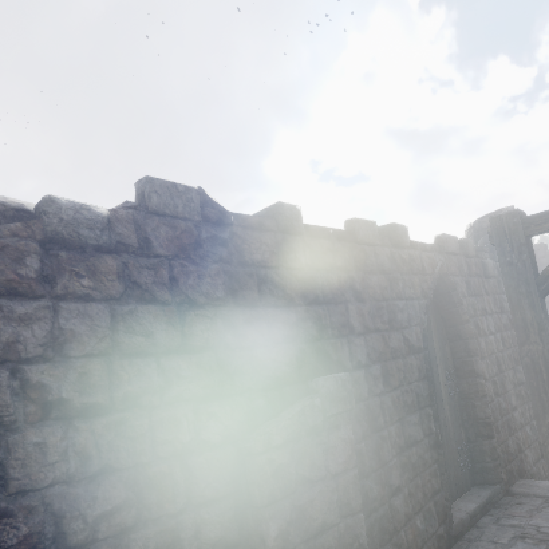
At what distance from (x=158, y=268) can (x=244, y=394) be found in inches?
55.1

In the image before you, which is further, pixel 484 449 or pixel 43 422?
pixel 484 449

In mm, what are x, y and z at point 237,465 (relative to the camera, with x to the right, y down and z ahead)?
(-322, 1702, 3741)

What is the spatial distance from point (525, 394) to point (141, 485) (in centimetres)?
925

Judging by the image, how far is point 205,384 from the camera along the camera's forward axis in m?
3.72

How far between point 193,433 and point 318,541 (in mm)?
1615

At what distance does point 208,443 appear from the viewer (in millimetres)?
3596

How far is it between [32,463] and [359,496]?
313 cm

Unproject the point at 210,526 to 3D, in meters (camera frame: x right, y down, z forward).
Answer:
(-0.51, 2.07, 3.42)

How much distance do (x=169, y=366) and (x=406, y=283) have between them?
14.2 ft

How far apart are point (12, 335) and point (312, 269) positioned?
312cm

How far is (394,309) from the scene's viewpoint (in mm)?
6238

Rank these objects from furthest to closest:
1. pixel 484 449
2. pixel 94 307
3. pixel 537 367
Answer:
pixel 484 449, pixel 537 367, pixel 94 307

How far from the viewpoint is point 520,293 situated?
13.8 feet

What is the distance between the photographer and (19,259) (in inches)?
118

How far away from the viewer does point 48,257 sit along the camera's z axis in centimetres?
313

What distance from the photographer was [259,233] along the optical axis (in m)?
4.61

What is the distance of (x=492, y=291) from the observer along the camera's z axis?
9.44 metres

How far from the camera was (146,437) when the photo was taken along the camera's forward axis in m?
3.25

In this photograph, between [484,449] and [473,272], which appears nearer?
[484,449]

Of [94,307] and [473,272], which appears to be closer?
[94,307]

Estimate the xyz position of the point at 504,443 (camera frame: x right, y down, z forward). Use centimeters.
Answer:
(451, 333, 809)

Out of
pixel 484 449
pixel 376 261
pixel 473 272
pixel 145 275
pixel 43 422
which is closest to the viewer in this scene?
pixel 43 422
